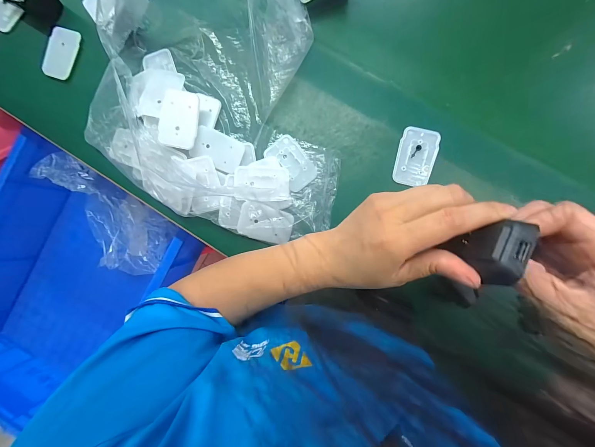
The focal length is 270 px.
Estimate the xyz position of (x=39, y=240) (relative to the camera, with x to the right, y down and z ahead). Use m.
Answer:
(-0.629, 0.040, 0.649)

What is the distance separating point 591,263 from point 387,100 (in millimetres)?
247

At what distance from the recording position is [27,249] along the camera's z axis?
635 millimetres

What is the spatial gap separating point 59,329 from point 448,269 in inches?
34.43

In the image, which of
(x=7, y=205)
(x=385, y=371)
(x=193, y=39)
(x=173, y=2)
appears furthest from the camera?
(x=7, y=205)

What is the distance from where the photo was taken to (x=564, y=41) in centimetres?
50.0

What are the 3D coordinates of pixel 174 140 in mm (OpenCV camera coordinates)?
(-152, -104, 331)

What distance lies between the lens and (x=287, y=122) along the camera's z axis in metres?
0.348

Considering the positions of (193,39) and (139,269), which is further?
(139,269)

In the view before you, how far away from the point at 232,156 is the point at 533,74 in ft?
2.179

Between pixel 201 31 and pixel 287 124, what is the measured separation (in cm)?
17.1

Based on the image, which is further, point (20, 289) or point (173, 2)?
point (20, 289)

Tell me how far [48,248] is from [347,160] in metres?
0.778

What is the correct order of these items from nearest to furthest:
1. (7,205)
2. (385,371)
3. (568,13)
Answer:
(385,371)
(568,13)
(7,205)

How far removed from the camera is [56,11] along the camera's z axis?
1.237 feet

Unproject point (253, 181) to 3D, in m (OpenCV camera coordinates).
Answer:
(-0.056, -0.054, 0.340)

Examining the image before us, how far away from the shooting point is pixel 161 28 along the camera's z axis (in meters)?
0.342

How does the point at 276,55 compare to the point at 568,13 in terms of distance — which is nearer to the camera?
the point at 276,55

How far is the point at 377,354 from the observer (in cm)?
22.3

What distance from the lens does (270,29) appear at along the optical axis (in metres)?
0.336

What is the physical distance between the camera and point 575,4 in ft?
1.546

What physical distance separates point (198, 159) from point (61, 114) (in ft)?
0.793

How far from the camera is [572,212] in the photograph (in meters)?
0.168
